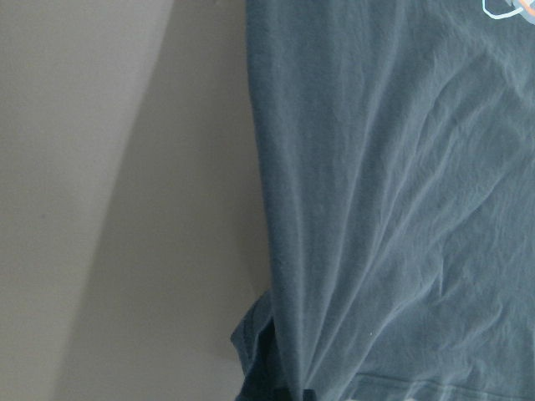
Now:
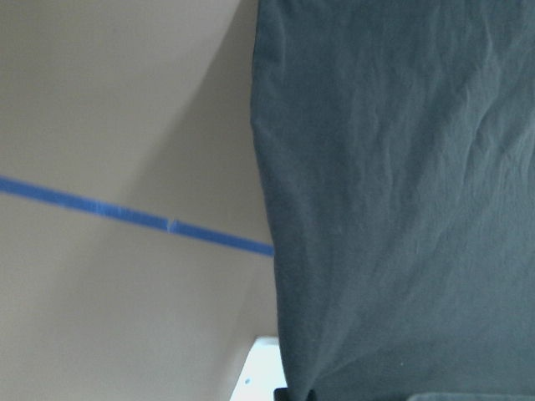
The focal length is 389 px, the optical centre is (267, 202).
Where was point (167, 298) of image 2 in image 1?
out of view
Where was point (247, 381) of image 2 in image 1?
out of view
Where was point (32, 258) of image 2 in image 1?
out of view
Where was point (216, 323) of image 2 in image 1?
out of view
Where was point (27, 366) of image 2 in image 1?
out of view
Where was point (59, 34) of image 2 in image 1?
out of view
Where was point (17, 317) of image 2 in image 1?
out of view
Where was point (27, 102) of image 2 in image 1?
out of view
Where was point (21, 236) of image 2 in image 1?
out of view
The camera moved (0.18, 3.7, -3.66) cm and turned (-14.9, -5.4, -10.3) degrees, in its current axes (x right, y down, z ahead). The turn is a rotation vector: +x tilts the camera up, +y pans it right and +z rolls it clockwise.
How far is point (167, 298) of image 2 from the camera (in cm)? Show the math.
Match in image 1: out of view, so can't triangulate
Depth by eye ≈ 31.4 cm
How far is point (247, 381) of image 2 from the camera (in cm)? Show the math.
Match in image 1: out of view, so can't triangulate
Depth by eye ≈ 36.3 cm
